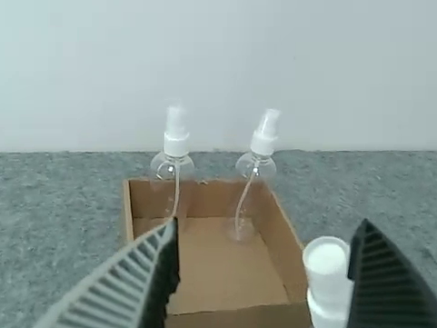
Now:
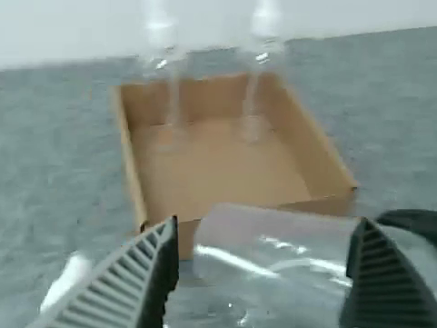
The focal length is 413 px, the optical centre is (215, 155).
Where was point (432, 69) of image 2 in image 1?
[403, 190]
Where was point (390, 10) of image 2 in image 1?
[368, 134]
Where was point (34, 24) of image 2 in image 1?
[60, 118]
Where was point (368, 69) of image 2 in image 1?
[348, 184]
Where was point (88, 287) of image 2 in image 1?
on the gripper
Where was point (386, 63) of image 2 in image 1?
[364, 180]
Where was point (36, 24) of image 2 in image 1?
[62, 118]
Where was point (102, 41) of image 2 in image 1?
[116, 136]
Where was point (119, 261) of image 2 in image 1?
on the gripper
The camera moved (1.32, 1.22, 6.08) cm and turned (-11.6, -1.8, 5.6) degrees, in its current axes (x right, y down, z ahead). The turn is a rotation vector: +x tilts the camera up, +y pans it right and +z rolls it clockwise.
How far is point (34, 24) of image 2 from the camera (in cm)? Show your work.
Match in image 1: (60, 118)
Lens distortion: small
Without the rotation = (60, 118) rotated by (11.6, 1.8, -5.6) degrees = (62, 47)
Parallax in x = 62 - 34 = 28 px
Pixels from centre = 62 - 215 = -153 px
Depth = (focal length * move right - pixels from centre * move ahead) / parallax = (413 * 1.32 - (-153) * 6.08) / 28 = (545.16 - (-930.24)) / 28 = 1475.4 / 28 = 52.7 cm
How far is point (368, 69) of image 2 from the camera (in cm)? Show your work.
Match in image 1: (348, 184)
Lens distortion: small
Without the rotation = (348, 184) rotated by (11.6, 1.8, -5.6) degrees = (362, 86)
Parallax in y = 86 - 69 = 17 px
Pixels from centre = 86 - 155 = -69 px
Depth = (focal length * move down - pixels from centre * move ahead) / parallax = (413 * 1.22 - (-69) * 6.08) / 17 = (503.86 - (-419.52)) / 17 = 923.38 / 17 = 54.3 cm
